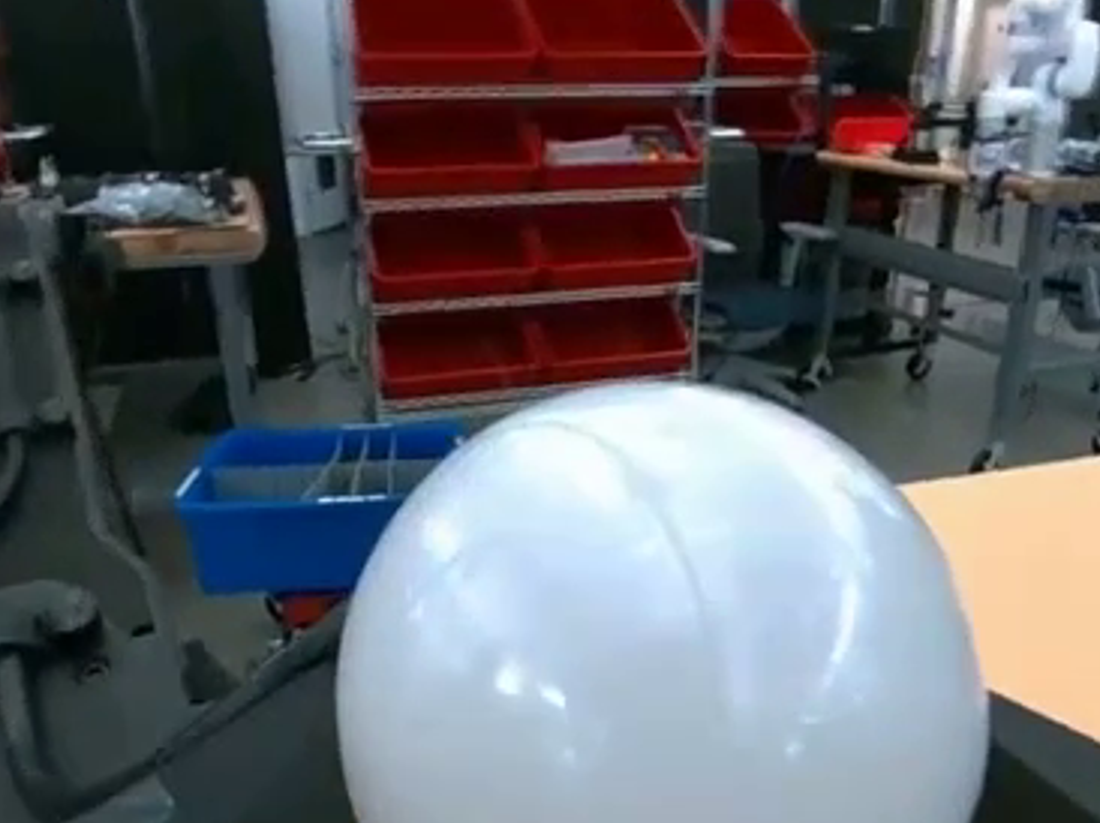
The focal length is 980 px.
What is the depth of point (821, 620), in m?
0.068
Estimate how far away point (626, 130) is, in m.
3.361
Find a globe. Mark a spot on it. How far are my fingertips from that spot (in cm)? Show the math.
Where the fingertips would meet: at (639, 690), depth ≈ 10.9 cm
Globe: at (662, 701), depth ≈ 6.5 cm
Ahead = object depth − fingertip depth = 6.5 − 10.9 = -4.4 cm
Right of the fingertips ≈ -0.3 cm
Down from the fingertips ≈ -0.7 cm
Straight-line distance = √(ahead² + right² + down²) = √((-4.4)² + (-0.3)² + (-0.7)²) = 4.5 cm
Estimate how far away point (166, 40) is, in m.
3.481
